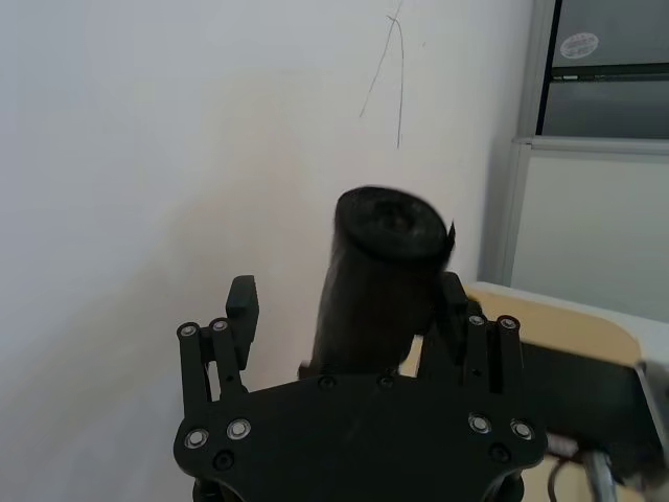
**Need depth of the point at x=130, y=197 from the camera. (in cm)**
17.9

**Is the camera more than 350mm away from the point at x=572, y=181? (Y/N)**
Y.

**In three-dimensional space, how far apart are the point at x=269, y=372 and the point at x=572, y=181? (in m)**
0.802

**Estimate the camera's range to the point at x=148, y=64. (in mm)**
174

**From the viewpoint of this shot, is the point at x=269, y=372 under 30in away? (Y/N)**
Y.

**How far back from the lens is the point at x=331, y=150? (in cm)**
30.9

